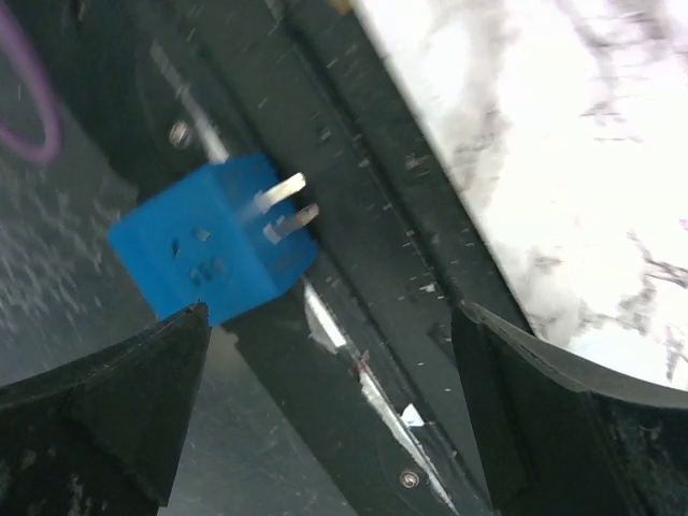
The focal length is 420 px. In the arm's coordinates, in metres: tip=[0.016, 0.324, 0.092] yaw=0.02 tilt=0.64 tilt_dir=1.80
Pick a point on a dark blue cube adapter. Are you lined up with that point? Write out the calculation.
Dark blue cube adapter: at (223, 241)
Where the gripper would land if lowered straight down: (361, 259)
Offset right in the image ≈ -0.046 m
Offset up in the image ≈ 0.023 m
Image right, in the arm's axes = (cos(yaw), sin(yaw)) = (cos(0.02), sin(0.02)) = (1.000, 0.020)
Image up, in the arm's axes = (-sin(yaw), cos(yaw)) = (-0.020, 1.000)
Move = offset right × image right + offset up × image up = -0.046 × (1.000, 0.020) + 0.023 × (-0.020, 1.000) = (-0.046, 0.022) m
New position = tip + move = (0.016, 0.324) + (-0.046, 0.022) = (-0.030, 0.346) m
Distance to move = √((-0.046)² + 0.022²) = 0.051 m
Lined up (within 0.02 m)? 0.051 ≥ 0.02, so no
